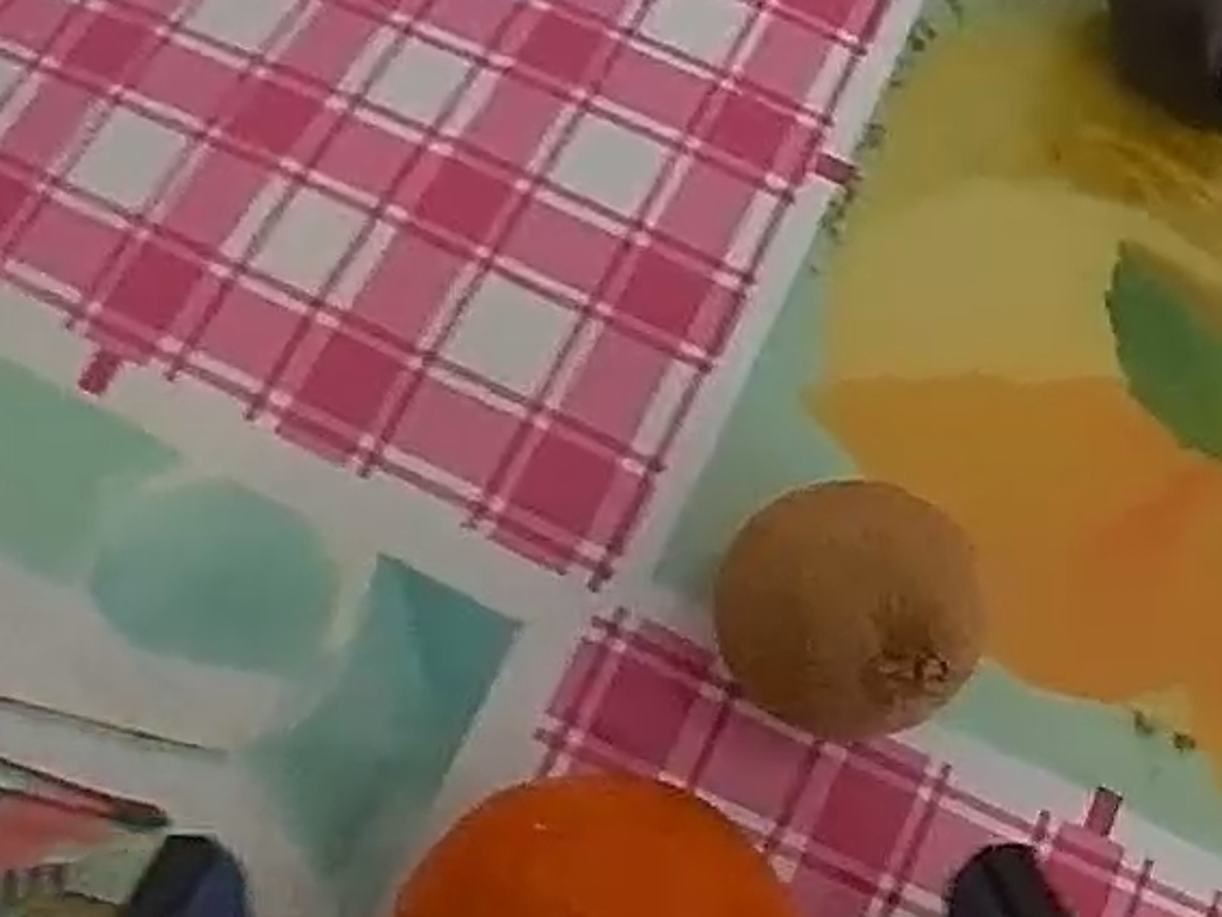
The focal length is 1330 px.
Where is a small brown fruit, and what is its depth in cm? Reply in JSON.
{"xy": [842, 589], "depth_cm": 12.3}
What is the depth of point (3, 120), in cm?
15.6
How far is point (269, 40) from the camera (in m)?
0.162
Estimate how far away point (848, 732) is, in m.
0.128
